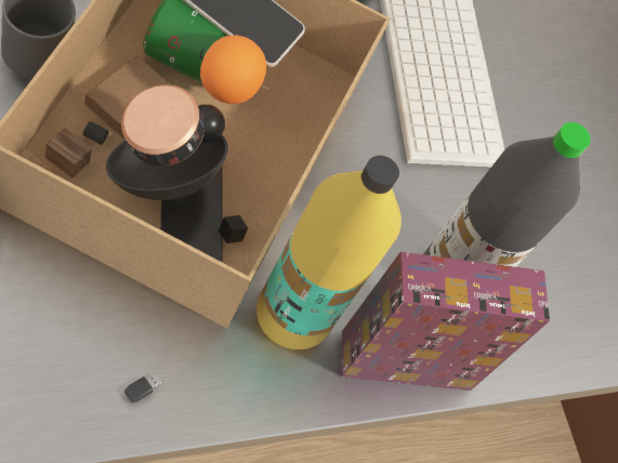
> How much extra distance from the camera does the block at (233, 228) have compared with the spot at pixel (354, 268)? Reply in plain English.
I'd say 18.1 centimeters.
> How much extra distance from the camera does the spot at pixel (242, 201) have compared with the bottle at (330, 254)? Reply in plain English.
I'd say 25.3 centimeters.
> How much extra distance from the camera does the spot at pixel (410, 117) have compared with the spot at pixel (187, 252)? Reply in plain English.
I'd say 28.1 centimeters.
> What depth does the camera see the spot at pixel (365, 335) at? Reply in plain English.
Approximately 113.6 centimeters.
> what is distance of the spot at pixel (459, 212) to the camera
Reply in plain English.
It's 118.3 centimeters away.
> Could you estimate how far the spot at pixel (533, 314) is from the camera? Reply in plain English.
About 106.3 centimeters from the camera.
